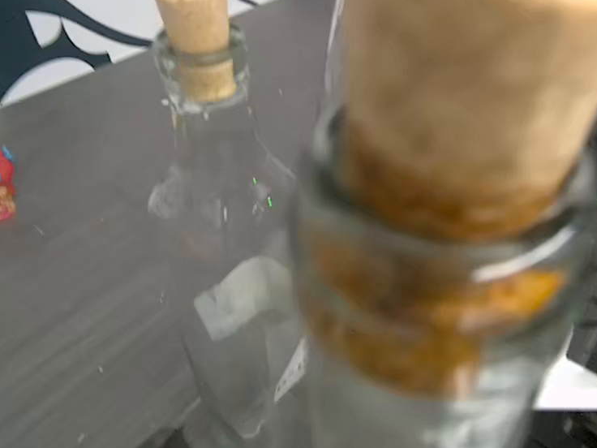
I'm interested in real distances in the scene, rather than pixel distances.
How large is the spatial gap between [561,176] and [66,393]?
41.1 centimetres

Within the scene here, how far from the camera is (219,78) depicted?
0.196 meters

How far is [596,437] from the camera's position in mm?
198

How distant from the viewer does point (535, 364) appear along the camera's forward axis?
2.29 inches

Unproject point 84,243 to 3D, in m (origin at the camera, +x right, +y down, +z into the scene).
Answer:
(-0.161, 0.010, 0.500)

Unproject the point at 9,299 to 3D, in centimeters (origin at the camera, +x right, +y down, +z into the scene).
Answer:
(-19.7, 4.6, 46.8)

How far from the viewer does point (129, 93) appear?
649 millimetres

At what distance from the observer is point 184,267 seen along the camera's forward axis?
0.243 metres

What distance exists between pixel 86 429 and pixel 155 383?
0.042 meters

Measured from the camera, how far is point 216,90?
7.82 inches

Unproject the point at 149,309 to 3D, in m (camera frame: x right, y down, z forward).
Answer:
(-0.100, 0.055, 0.448)

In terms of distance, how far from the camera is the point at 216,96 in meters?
0.200

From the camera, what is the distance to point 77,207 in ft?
1.739

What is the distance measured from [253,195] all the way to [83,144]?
0.411 meters

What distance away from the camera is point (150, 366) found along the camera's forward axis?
0.416 m
